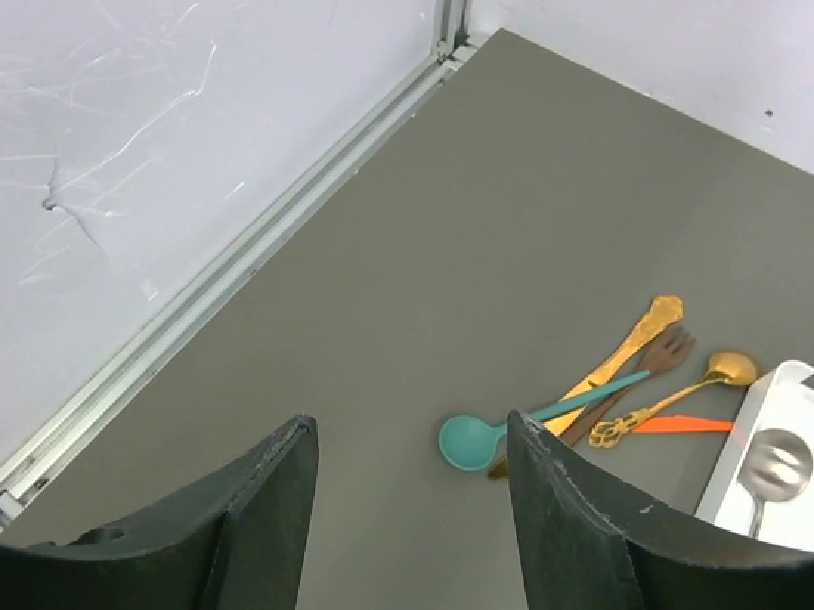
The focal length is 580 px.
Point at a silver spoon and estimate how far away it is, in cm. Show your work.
Position in the image: (774, 473)
Endpoints: (744, 456), (788, 500)
Size in the image = √((788 − 744)² + (500 − 456)²) = 62 px
Physical size ≈ 4.1 cm
Depth = focal length × physical size ÷ size in the image = 580 × 4.1 ÷ 62 = 38.4 cm
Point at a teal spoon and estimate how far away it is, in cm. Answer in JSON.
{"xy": [469, 440], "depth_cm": 41.9}
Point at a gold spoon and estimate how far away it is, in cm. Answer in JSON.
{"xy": [729, 367], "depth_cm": 45.3}
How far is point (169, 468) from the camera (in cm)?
41.2
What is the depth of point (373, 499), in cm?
40.7
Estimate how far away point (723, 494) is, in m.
0.397
